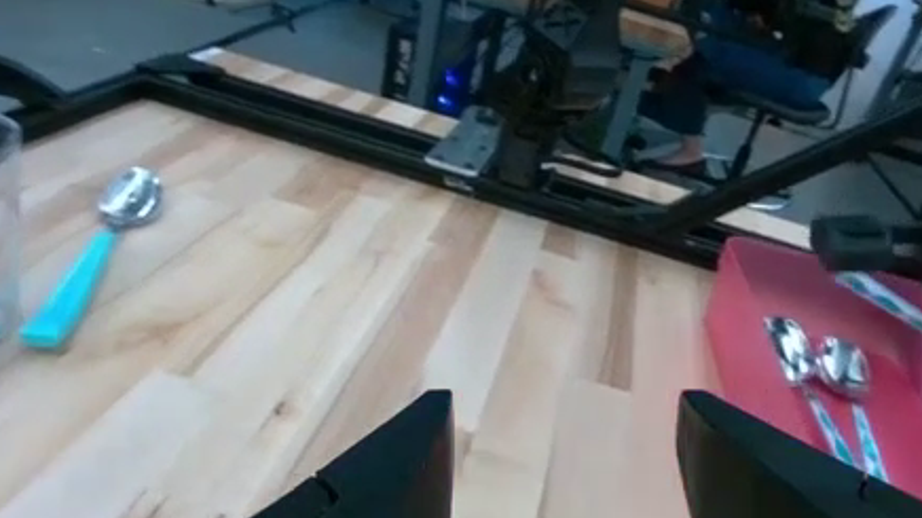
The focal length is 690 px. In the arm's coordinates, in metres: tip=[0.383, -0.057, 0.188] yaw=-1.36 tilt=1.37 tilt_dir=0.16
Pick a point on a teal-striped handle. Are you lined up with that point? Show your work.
Teal-striped handle: at (47, 330)
Going straight down, the gripper lands: below the image
Offset right in the image ≈ -0.209 m
Offset up in the image ≈ 0.207 m
Image right, in the arm's axes = (cos(yaw), sin(yaw)) = (cos(-1.36), sin(-1.36)) = (0.209, -0.978)
Image up, in the arm's axes = (-sin(yaw), cos(yaw)) = (0.978, 0.209)
Move = offset right * image right + offset up * image up = -0.209 * (0.209, -0.978) + 0.207 * (0.978, 0.209) = (0.159, 0.248) m
Target = tip + move = (0.383, -0.057) + (0.159, 0.248) = (0.542, 0.191) m
Length of the move = sqrt(0.159^2 + 0.248^2) = 0.295 m
Lined up (within 0.02 m)? 0.295 >= 0.02, so no
